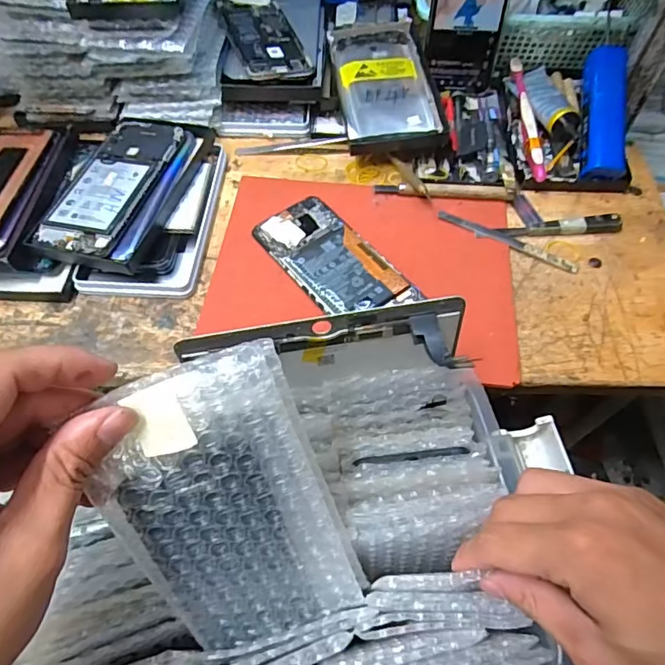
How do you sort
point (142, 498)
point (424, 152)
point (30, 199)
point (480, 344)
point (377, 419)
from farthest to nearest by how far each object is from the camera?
point (424, 152) > point (30, 199) > point (480, 344) > point (377, 419) > point (142, 498)

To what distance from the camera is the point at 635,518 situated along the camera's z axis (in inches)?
8.83

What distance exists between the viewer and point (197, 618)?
265mm

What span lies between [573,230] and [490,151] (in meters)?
0.115

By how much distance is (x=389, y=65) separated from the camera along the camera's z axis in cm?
50.4

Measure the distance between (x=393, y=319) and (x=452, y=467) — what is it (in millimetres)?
95

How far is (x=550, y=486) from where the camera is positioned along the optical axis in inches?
10.73

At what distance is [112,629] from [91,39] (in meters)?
0.458

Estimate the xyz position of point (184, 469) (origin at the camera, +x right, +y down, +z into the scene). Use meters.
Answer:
(-0.066, 0.061, 0.224)

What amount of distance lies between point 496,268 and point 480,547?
24.8 centimetres

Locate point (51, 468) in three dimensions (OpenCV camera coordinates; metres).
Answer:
(-0.107, 0.052, 0.190)

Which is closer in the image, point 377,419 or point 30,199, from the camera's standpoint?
point 377,419

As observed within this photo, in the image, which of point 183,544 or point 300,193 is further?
point 300,193

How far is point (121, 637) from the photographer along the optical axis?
262mm

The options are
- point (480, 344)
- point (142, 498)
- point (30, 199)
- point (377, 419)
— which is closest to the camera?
point (142, 498)

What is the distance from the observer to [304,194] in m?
0.470

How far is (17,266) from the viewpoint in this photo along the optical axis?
408mm

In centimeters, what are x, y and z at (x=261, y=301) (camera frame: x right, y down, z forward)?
(-5.9, -2.6, 41.4)

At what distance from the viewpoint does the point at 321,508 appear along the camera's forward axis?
10.02 inches

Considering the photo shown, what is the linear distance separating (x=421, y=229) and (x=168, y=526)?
1.066 feet

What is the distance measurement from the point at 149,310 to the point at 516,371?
0.298 meters

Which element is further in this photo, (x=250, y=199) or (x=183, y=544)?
(x=250, y=199)

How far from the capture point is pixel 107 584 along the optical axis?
0.277m
